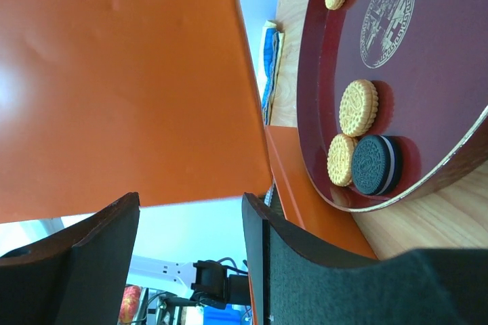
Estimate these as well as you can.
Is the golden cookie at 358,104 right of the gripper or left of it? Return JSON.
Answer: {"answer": "right"}
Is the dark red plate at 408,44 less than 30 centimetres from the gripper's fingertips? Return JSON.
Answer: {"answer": true}
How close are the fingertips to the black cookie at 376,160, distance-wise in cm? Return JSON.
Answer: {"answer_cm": 14.0}
